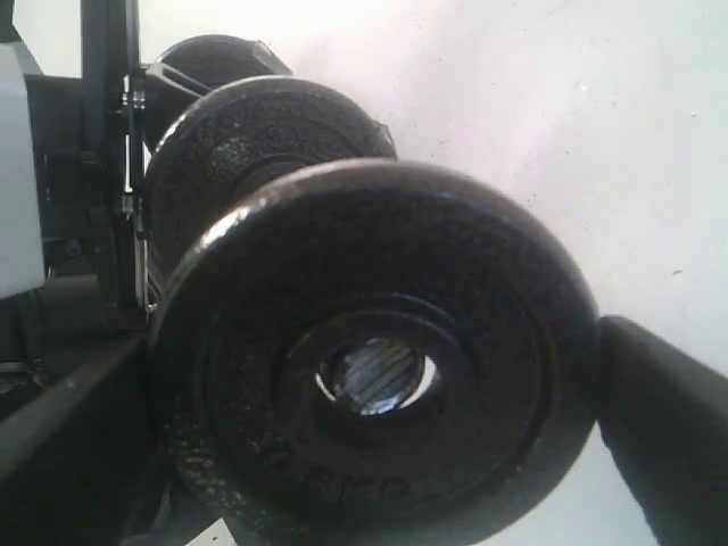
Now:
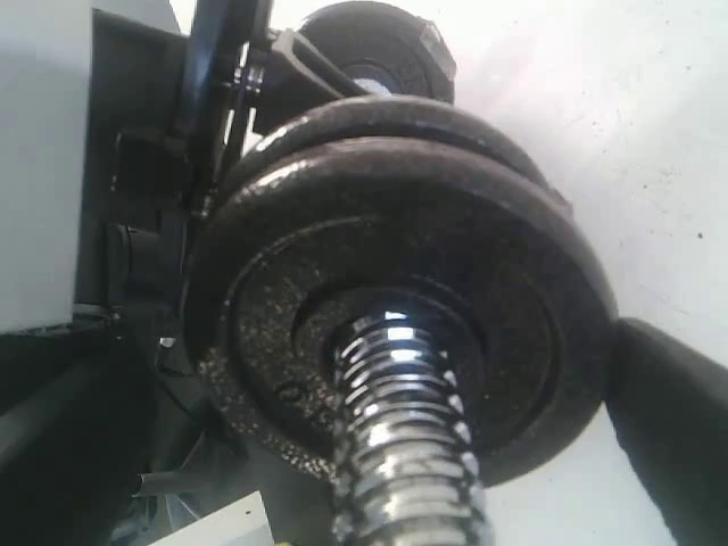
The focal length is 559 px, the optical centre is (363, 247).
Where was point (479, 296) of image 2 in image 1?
moved
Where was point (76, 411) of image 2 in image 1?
on the gripper
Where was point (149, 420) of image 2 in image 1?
on the gripper
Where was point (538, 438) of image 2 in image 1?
on the gripper
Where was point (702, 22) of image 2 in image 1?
[439, 34]
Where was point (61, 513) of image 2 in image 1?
on the gripper
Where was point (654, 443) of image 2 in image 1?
on the gripper
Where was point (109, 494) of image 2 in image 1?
on the gripper
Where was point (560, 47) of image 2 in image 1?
[354, 67]
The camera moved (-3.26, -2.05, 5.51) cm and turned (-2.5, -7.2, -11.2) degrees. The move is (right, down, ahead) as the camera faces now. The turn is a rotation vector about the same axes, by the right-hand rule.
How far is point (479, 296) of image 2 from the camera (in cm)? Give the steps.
Same point in image 1: it moved, so can't triangulate
Depth by eye ≈ 9.2 cm
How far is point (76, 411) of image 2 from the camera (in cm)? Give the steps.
Same point in image 1: it moves with the camera, so can't triangulate
Depth by eye ≈ 8.9 cm
